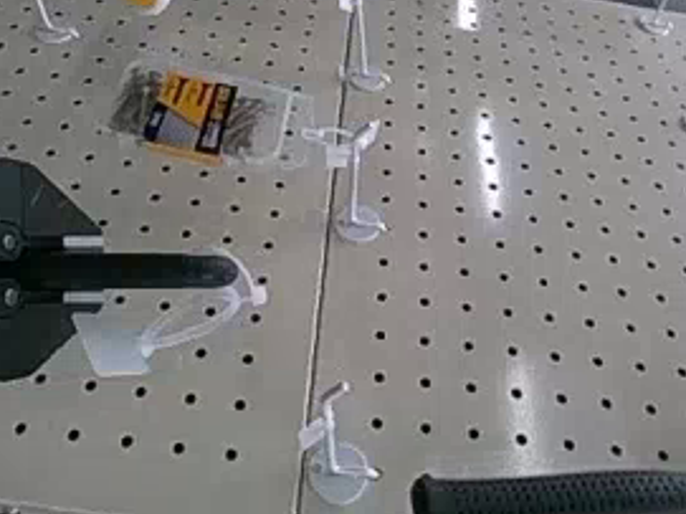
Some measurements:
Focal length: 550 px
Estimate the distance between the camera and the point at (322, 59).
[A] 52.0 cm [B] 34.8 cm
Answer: [A] 52.0 cm
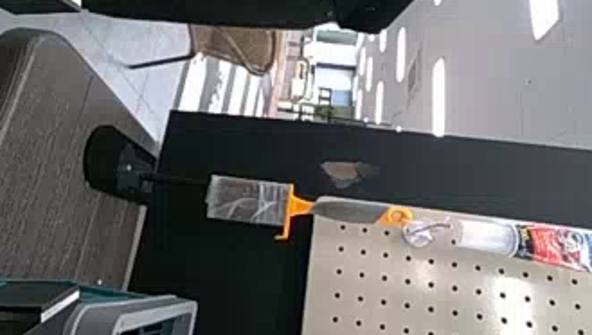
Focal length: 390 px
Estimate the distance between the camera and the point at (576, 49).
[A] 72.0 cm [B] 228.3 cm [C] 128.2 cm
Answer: [B] 228.3 cm
